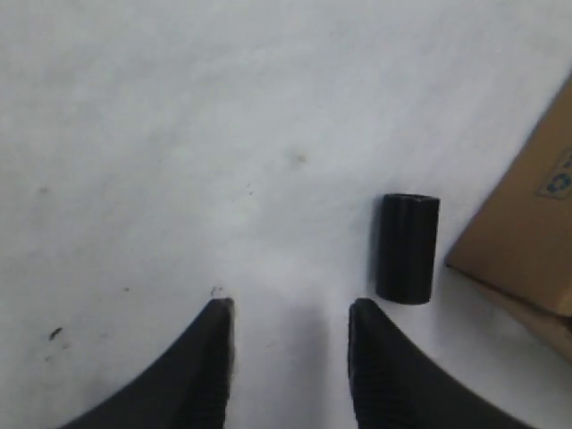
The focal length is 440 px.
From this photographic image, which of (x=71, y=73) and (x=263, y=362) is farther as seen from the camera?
(x=263, y=362)

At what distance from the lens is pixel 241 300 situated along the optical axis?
10.0 centimetres

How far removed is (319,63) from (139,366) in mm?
113

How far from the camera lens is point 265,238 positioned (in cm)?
14.4

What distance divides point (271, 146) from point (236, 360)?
0.223 ft

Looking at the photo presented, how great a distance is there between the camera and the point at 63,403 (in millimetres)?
138

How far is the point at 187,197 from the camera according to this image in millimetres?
136

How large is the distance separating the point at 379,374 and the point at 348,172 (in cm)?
7.9

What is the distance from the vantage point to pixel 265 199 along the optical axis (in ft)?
0.46

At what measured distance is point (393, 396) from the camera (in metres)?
0.07

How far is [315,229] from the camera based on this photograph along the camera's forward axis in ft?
0.48

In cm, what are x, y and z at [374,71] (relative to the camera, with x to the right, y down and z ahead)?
(2.7, -4.0, 14.2)

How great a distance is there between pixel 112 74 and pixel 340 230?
0.281 ft

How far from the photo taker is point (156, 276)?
0.452 feet

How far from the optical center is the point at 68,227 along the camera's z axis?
0.424ft

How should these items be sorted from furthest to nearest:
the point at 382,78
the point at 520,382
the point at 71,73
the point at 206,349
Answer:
the point at 520,382
the point at 382,78
the point at 71,73
the point at 206,349

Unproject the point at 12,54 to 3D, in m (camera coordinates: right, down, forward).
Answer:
(-0.075, -0.038, 0.119)

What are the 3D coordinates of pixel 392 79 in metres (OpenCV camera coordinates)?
(0.034, -0.038, 0.144)

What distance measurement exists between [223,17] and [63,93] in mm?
51

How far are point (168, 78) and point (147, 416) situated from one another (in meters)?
0.10

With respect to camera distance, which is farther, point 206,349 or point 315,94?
point 315,94

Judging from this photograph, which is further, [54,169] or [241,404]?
[241,404]

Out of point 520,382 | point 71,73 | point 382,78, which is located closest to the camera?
point 71,73
